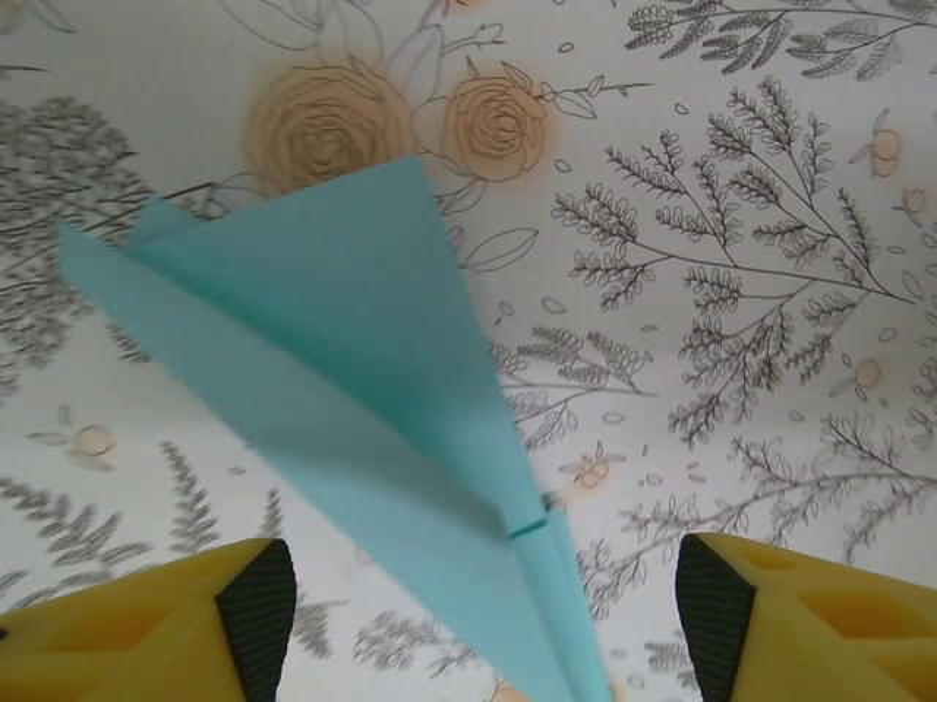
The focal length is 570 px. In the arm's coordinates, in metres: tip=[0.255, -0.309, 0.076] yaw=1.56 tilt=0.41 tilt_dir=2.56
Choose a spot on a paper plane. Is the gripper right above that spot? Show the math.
Paper plane: at (366, 380)
Spot straight below the gripper: (431, 460)
Error right in the picture ≈ -0.016 m
Error up in the picture ≈ 0.022 m
Picture right, in the arm's axes = (cos(yaw), sin(yaw)) = (cos(1.56), sin(1.56)) = (0.011, 1.000)
Picture up, in the arm's axes = (-sin(yaw), cos(yaw)) = (-1.000, 0.011)
Move = error right * picture right + error up * picture up = -0.016 * (0.011, 1.000) + 0.022 * (-1.000, 0.011) = (-0.022, -0.016) m
Target = tip + move = (0.255, -0.309) + (-0.022, -0.016) = (0.233, -0.325) m
Length of the move = sqrt((-0.022)^2 + (-0.016)^2) = 0.027 m
Lined up (within 0.02 m)? 0.027 >= 0.02, so no
